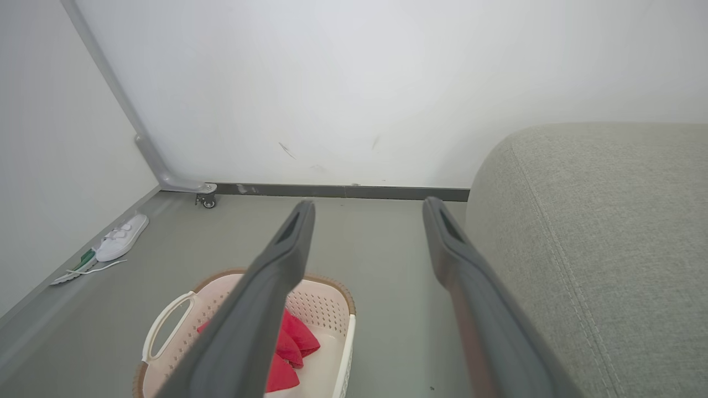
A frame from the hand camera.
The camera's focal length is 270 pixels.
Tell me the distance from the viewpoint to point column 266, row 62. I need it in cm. The depth is 62.7 cm.
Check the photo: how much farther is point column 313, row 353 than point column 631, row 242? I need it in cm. by 28.7 cm
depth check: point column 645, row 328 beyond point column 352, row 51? no
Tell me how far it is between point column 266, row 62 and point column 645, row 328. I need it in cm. Roughly 72.4 cm in a straight line.
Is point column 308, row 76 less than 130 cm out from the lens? yes
